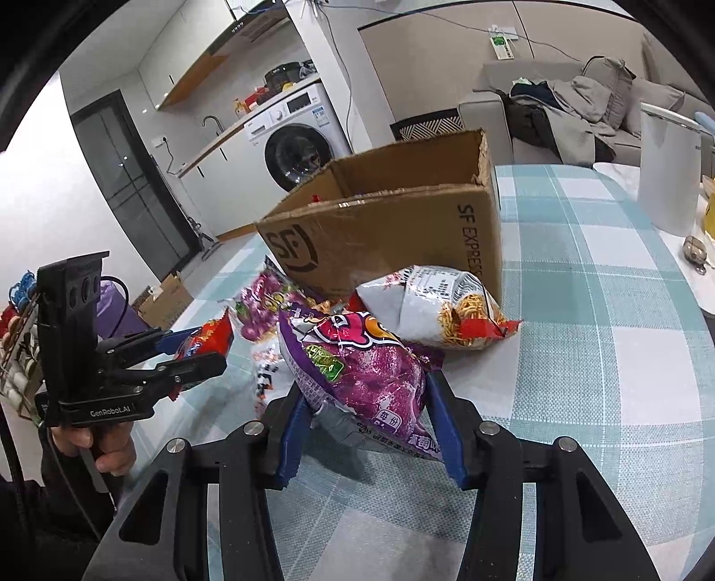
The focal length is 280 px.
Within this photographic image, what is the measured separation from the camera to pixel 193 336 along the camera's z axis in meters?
0.181

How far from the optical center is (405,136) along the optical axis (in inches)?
73.80

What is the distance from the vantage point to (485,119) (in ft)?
3.159

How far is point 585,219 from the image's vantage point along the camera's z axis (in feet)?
0.839

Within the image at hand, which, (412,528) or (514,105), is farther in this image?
(514,105)

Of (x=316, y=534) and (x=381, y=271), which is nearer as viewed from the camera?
(x=316, y=534)

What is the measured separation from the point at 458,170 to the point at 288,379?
0.290 metres

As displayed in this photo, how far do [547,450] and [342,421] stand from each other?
2.93 inches

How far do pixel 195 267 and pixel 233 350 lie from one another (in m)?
2.921

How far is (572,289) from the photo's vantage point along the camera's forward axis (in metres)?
0.198

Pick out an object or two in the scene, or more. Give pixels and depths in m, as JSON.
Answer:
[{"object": "purple crinkly snack bag", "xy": [371, 380], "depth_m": 0.104}]

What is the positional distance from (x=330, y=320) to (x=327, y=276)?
15.4cm

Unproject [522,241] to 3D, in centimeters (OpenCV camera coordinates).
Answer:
(17.0, -7.5, 26.8)

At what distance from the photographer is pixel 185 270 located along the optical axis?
8.165 ft

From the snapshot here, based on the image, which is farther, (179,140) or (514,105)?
(179,140)

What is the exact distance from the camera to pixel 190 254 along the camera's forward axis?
256.7cm

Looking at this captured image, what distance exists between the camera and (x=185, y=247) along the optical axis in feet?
8.190

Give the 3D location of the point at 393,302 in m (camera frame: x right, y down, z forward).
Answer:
(0.013, -0.004, 0.161)
